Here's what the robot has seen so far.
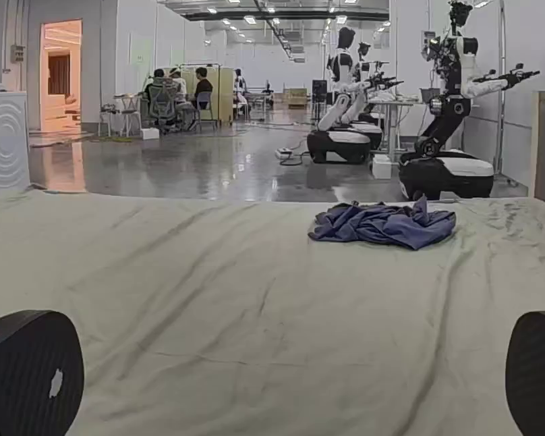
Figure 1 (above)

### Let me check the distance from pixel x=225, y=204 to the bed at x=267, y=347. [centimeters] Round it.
approximately 71 cm

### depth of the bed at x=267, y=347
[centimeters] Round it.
approximately 52 cm

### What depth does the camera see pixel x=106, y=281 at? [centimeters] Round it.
approximately 68 cm

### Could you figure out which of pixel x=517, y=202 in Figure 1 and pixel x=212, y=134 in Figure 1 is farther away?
pixel x=212, y=134 in Figure 1

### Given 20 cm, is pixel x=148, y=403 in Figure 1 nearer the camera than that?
no

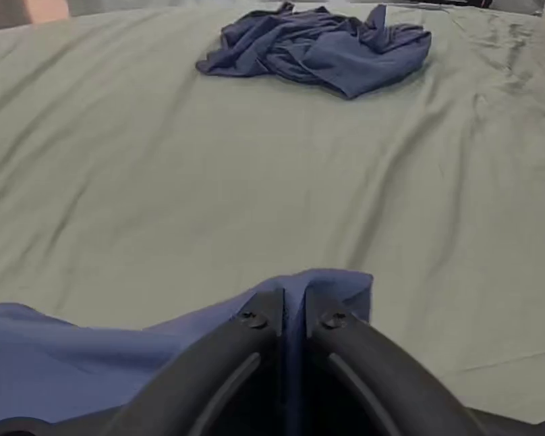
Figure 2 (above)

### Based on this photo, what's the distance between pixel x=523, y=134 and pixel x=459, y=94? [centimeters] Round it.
approximately 12 cm

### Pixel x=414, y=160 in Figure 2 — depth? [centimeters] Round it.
approximately 42 cm

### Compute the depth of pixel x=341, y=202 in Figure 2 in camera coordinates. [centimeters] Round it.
approximately 38 cm

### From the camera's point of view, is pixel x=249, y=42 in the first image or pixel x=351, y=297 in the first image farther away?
pixel x=249, y=42 in the first image

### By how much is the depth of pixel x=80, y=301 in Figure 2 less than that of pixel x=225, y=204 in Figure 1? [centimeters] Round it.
86 cm

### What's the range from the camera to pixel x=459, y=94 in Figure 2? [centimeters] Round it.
approximately 50 cm

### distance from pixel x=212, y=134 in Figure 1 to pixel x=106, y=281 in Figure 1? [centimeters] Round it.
approximately 656 cm

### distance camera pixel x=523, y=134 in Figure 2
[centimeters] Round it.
approximately 43 cm

